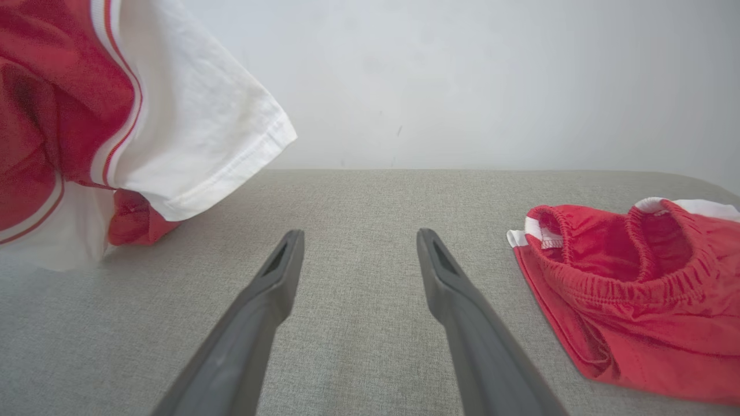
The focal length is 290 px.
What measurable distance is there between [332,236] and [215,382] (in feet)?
0.705

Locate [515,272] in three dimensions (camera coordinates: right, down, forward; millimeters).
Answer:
(115, 52, 222)

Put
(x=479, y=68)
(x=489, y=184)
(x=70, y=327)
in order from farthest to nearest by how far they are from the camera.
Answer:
1. (x=479, y=68)
2. (x=489, y=184)
3. (x=70, y=327)

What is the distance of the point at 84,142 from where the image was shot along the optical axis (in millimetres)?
173

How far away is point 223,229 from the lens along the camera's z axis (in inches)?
11.54

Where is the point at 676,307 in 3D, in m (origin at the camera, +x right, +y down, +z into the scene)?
(0.162, 0.054, 0.141)

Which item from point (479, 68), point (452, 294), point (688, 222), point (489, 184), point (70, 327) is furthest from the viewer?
point (479, 68)

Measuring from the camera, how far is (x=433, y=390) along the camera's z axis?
0.163 m

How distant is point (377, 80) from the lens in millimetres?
459

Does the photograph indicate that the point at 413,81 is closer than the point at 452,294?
No

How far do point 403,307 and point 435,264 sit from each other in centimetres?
12.8

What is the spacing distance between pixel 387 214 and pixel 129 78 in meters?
0.225

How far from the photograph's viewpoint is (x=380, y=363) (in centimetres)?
17.6

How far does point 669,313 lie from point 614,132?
0.409 metres

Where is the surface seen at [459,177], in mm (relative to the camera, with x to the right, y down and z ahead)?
(114, -37, 360)

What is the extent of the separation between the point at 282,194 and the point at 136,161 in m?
0.170

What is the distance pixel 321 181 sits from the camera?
1.230ft

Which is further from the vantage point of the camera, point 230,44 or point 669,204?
point 230,44

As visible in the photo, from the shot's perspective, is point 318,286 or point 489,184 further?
point 489,184

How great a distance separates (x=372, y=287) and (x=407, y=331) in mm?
44

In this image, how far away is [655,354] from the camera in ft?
0.485

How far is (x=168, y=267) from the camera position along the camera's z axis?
25.5 centimetres

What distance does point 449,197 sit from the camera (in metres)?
0.313
